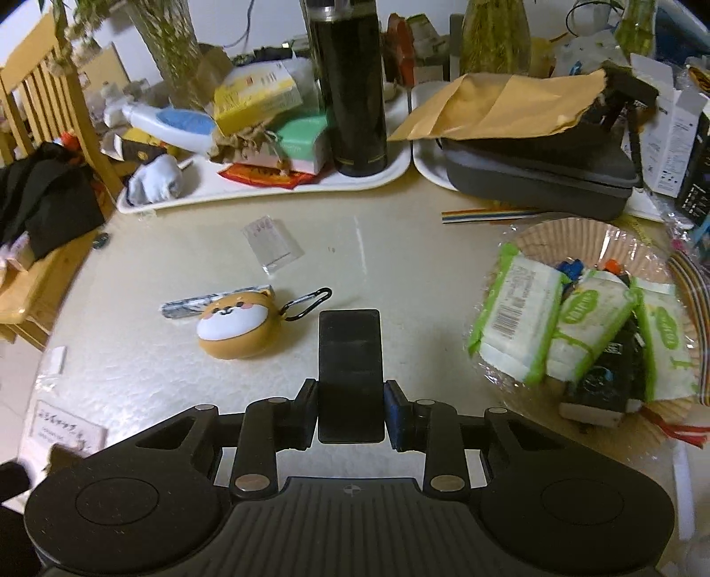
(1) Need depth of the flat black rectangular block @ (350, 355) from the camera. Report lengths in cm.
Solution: 14.6 centimetres
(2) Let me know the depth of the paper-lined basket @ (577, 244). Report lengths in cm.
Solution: 26.1 centimetres
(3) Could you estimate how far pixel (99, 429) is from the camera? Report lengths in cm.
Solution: 24.4 centimetres
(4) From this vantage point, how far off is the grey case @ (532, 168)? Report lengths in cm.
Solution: 24.0 centimetres
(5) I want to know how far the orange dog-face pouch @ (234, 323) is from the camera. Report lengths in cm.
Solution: 23.5 centimetres
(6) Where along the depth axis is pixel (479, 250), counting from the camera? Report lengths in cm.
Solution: 29.3 centimetres
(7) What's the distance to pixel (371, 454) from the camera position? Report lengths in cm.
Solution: 21.8 centimetres
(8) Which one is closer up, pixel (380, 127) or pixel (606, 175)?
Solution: pixel (606, 175)
